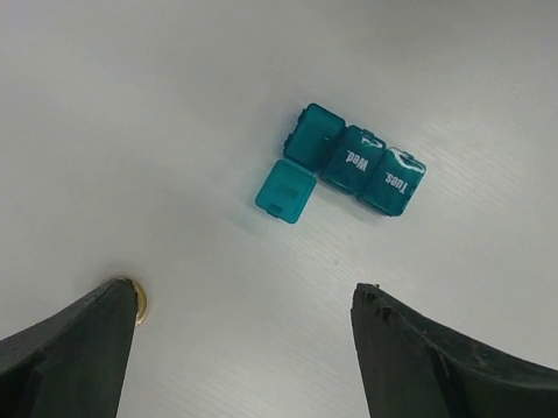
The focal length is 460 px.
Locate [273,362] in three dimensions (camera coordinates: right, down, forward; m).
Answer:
(-0.004, 0.105, 0.306)

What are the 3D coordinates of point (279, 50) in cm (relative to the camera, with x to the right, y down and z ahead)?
(0.0, -10.6, 31.5)

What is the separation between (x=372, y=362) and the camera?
0.412 ft

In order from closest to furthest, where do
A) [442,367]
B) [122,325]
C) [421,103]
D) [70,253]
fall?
[442,367]
[122,325]
[70,253]
[421,103]

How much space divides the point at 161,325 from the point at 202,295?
34mm

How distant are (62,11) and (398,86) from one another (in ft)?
0.762

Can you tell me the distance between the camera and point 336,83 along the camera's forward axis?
31.7cm

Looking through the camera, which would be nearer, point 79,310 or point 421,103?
point 79,310

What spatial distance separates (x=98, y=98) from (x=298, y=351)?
21.7 centimetres

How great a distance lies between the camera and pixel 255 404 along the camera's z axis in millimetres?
303

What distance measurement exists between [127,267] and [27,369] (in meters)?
0.234

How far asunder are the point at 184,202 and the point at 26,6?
0.552ft

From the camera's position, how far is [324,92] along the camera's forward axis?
316 millimetres

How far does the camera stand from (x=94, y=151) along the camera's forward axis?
301mm

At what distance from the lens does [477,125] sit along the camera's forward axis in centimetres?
32.4

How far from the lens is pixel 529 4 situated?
13.02 inches

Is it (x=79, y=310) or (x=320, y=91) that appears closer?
(x=79, y=310)

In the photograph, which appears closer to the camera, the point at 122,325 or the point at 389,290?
the point at 122,325

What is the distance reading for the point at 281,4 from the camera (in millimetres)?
316

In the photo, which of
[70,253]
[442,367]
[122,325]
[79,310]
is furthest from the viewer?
[70,253]

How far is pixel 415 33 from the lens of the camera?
323 mm

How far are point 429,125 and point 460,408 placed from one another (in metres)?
0.272

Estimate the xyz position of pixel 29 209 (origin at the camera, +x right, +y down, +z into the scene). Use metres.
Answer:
(-0.167, 0.000, 0.296)
